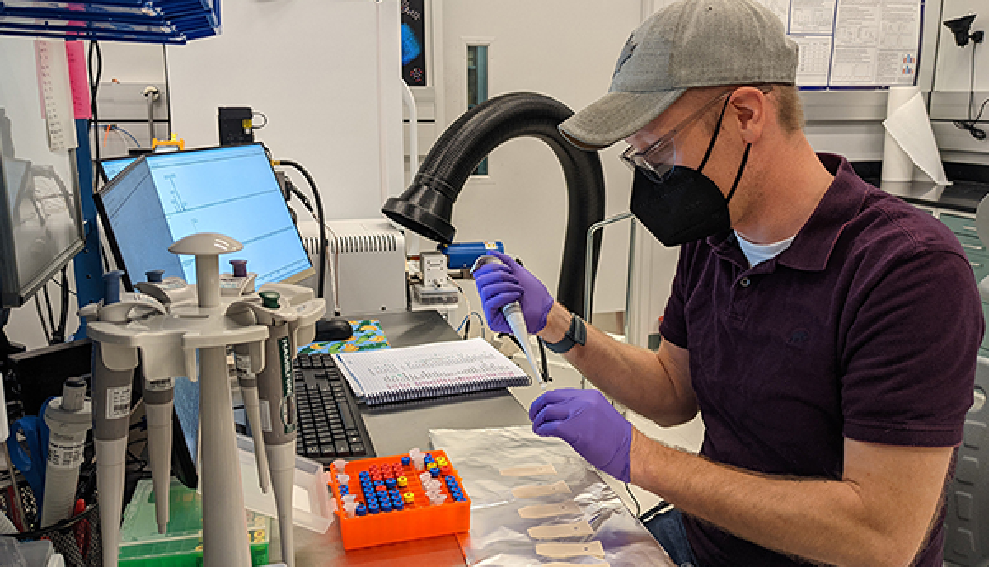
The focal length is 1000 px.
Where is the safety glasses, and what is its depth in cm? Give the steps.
Location: (666, 142)
Edge pixels: (633, 170), (770, 84)
Size in pixels = √((770 − 633)² + (170 − 84)²) = 162 px
Physical size ≈ 19.4 cm
Distance from the camera = focal length × physical size ÷ size in pixels = 1000 × 19.4 ÷ 162 = 119.8 cm
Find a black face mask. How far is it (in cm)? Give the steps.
Location: (683, 201)
Edge pixels: (640, 221), (744, 170)
Size in pixels = √((744 − 640)² + (221 − 170)²) = 116 px
Physical size ≈ 14.0 cm
Distance from the camera = focal length × physical size ÷ size in pixels = 1000 × 14.0 ÷ 116 = 120.7 cm
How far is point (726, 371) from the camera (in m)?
1.232
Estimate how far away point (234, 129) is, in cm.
164.9
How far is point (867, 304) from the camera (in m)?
1.065
